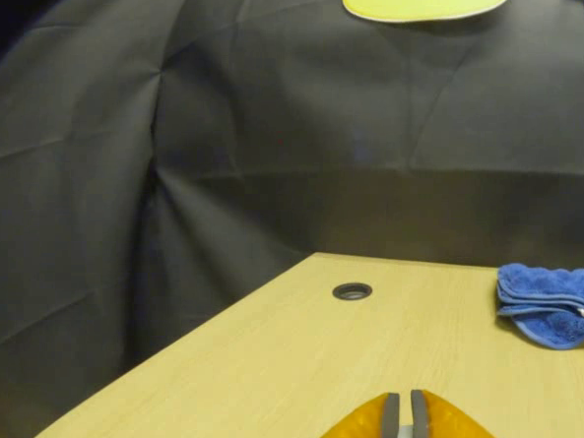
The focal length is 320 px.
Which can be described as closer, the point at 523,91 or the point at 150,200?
the point at 523,91

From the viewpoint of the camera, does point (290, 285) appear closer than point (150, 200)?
Yes

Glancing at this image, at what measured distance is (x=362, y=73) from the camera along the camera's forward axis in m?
0.504

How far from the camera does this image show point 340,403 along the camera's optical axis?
228 mm

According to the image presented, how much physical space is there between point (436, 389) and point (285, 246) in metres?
0.481

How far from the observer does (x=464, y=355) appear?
0.851 feet

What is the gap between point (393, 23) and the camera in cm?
45.5

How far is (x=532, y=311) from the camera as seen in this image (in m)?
0.259

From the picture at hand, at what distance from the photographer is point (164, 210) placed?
2.434 feet

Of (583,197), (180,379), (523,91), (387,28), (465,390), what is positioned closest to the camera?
(465,390)

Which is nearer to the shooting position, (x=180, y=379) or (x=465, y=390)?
(x=465, y=390)

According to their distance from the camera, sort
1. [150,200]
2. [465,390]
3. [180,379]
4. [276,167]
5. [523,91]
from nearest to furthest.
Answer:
[465,390]
[180,379]
[523,91]
[276,167]
[150,200]

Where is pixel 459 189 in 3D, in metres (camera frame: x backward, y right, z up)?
(-0.451, 0.263, 0.060)

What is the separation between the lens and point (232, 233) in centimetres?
69.6

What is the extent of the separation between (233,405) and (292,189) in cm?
46.2

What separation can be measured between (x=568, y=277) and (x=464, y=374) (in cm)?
23.9

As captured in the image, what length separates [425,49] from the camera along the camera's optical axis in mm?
441

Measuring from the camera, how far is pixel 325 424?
20.2cm

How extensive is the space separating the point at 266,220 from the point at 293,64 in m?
0.366

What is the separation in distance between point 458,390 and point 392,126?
1.500ft

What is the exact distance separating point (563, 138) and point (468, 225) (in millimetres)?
236

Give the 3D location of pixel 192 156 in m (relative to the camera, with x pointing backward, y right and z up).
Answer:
(-0.700, -0.239, 0.165)

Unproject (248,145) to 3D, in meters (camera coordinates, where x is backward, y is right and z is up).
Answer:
(-0.639, -0.097, 0.171)
